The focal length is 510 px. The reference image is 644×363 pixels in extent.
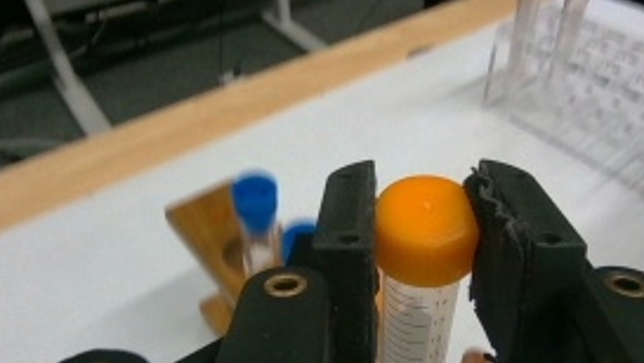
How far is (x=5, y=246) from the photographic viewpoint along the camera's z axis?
342 mm

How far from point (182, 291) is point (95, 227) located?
0.281ft

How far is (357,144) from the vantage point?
0.400 metres

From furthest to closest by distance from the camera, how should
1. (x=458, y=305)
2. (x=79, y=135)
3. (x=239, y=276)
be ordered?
(x=79, y=135) → (x=458, y=305) → (x=239, y=276)

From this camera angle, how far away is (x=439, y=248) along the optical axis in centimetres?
8.3

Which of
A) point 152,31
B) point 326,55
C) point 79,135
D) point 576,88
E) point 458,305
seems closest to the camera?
point 458,305

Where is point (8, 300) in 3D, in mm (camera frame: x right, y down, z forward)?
(-177, 68, 309)

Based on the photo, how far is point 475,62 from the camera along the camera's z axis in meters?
0.488

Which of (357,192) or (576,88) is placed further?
(576,88)

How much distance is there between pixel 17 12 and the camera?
1.925 meters

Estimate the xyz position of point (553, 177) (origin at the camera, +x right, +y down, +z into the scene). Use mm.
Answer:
(169, -3, 359)

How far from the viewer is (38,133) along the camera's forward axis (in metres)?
1.522

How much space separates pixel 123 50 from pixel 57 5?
0.324m

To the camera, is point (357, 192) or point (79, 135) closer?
point (357, 192)

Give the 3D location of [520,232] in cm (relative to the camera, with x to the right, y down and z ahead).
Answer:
(2.9, 0.7, 7.3)

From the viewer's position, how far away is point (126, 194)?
14.66 inches

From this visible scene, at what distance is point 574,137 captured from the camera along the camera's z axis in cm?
38.0

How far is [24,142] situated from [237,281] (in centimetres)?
151.1

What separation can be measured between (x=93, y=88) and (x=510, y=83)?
1573 millimetres

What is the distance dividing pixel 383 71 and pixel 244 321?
0.440 meters

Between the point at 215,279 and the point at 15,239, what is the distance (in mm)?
207

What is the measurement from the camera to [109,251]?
0.333 meters

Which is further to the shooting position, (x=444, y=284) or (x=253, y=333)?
(x=444, y=284)
